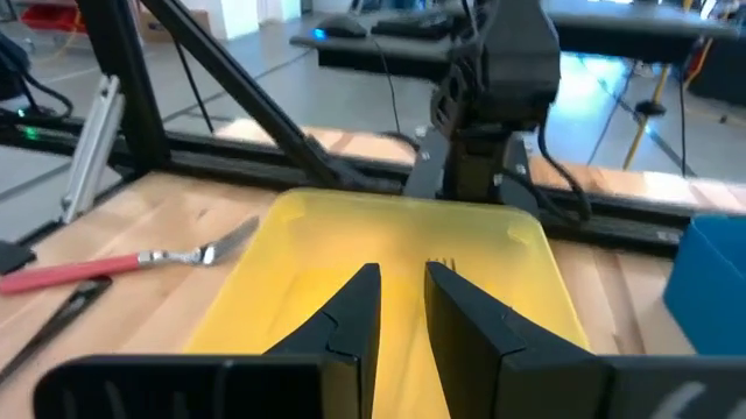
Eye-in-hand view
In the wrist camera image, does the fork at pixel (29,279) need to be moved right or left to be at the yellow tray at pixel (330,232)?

Right.

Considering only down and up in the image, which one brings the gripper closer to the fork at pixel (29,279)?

Down.

